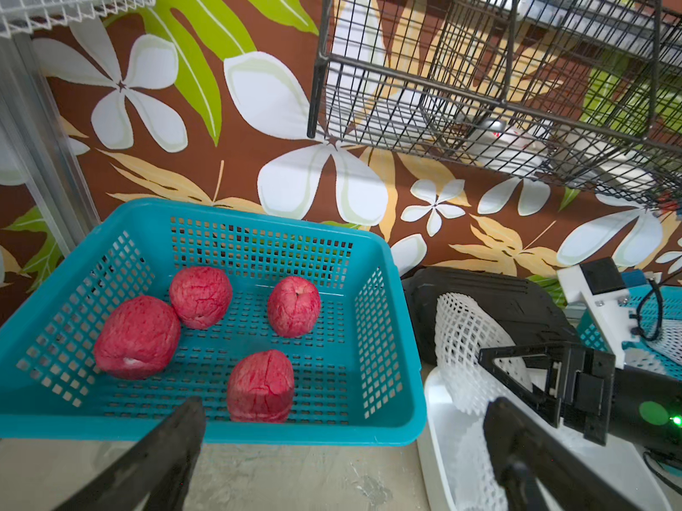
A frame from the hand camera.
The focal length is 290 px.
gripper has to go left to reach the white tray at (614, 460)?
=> no
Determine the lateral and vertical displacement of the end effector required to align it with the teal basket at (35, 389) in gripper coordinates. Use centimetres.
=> You'd move 25.6 cm left and 11.2 cm down.
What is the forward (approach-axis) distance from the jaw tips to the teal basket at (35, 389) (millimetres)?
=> 100 mm from the fingertips.
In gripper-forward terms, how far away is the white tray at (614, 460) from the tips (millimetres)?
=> Something like 128 mm.
